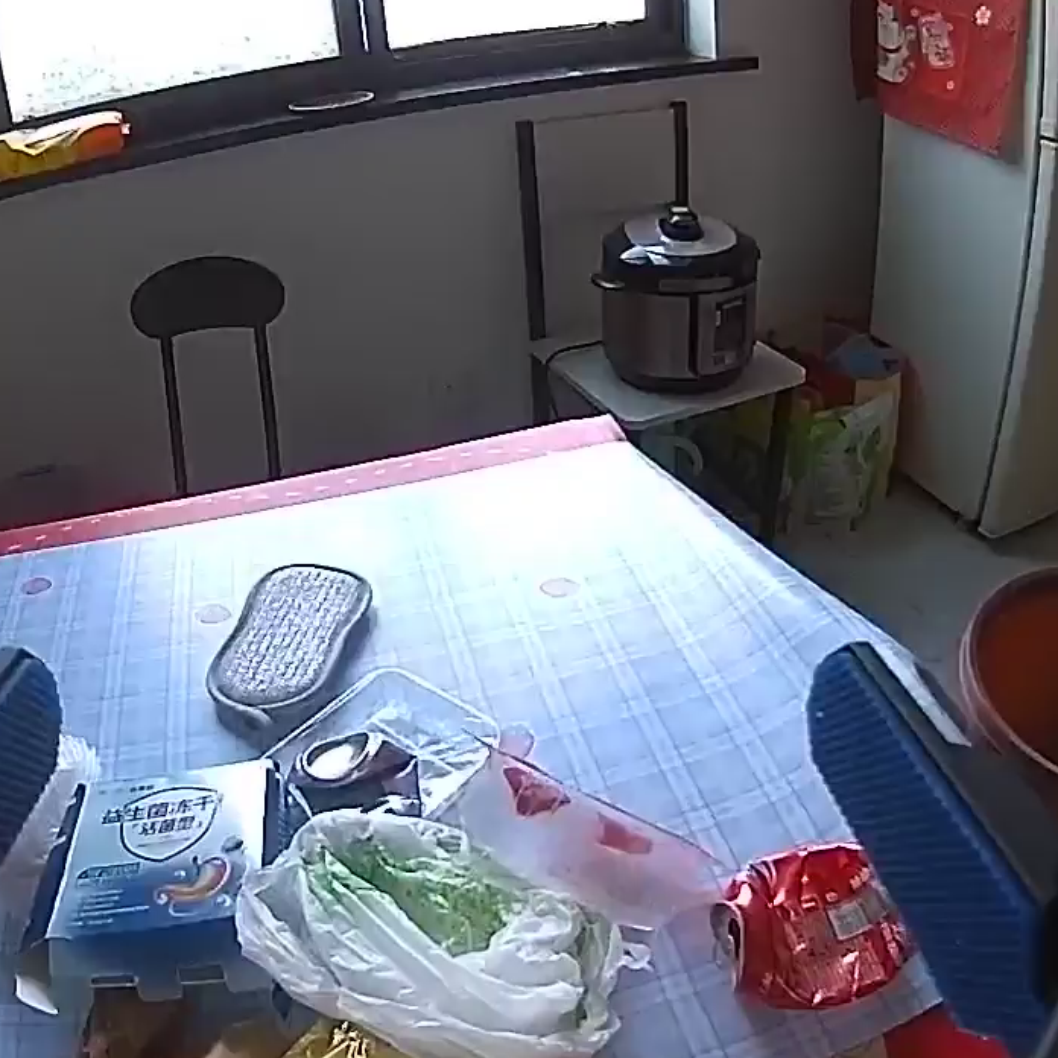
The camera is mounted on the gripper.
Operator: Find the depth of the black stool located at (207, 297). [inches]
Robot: Close to 55.0 in.
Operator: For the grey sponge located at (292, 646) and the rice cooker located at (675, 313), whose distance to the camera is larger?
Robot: The rice cooker is farther.
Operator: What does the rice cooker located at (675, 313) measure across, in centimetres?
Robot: I'd estimate 26.9 cm.
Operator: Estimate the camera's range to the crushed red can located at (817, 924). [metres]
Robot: 0.384 m, roughly.
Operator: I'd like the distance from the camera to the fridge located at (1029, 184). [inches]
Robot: 55.3 in from the camera.
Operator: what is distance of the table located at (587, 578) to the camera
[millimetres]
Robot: Roughly 710 mm from the viewpoint.
